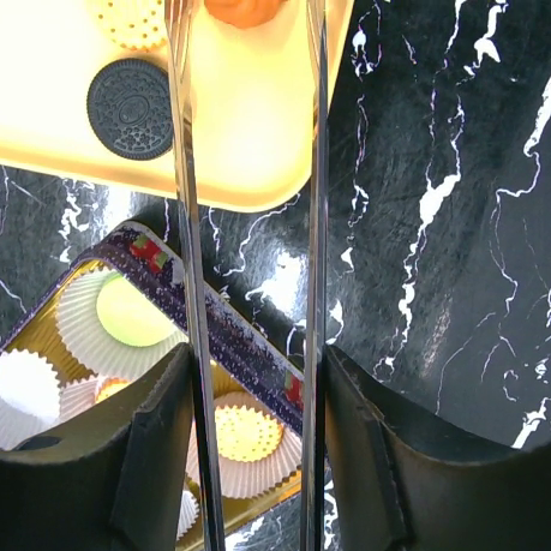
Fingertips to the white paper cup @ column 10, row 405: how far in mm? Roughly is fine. 214 millimetres
